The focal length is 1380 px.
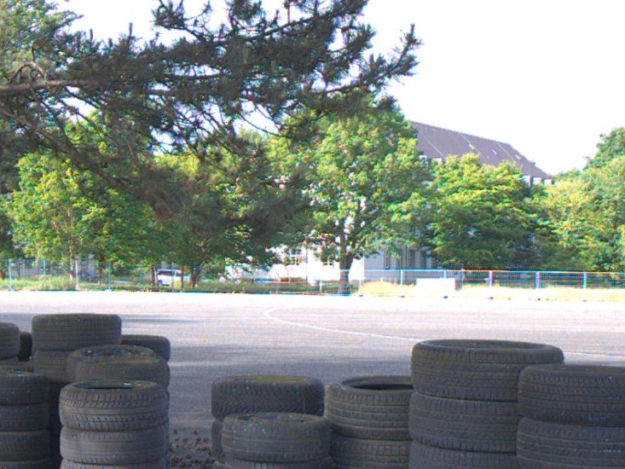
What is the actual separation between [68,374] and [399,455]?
10.5ft

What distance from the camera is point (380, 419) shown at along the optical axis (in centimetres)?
714

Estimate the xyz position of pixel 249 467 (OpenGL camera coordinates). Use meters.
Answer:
(-0.32, -1.12, -6.96)

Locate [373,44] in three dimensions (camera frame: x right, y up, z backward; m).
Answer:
(0.49, 1.45, -11.14)

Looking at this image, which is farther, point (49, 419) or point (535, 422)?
point (49, 419)

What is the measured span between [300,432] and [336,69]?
481 centimetres

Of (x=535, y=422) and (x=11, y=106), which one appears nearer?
(x=535, y=422)

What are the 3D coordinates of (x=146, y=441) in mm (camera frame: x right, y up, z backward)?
(-962, -1140, -7893)

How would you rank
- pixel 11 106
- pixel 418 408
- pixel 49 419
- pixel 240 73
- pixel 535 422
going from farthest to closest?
pixel 11 106, pixel 240 73, pixel 49 419, pixel 418 408, pixel 535 422

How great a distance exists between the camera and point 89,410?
7.77 meters

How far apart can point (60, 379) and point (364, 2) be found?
3.95 metres

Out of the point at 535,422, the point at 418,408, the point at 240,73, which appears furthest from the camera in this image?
the point at 240,73

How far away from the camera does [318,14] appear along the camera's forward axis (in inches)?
453

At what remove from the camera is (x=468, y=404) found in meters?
6.60

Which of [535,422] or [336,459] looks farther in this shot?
[336,459]

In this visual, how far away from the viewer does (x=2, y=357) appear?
10.8 m

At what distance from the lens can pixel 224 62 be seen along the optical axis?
34.3 feet

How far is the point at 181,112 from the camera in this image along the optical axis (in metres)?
9.82

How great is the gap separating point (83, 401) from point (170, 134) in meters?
4.55

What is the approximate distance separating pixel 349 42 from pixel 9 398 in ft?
13.3

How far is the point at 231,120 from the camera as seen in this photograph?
9.57m

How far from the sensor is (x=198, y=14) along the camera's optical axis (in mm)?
11007

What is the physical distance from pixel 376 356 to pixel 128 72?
13980mm
